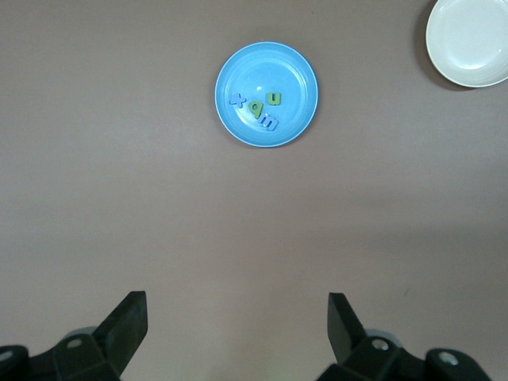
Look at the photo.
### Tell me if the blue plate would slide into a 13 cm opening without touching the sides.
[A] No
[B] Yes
A

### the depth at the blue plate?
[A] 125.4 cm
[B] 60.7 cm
B

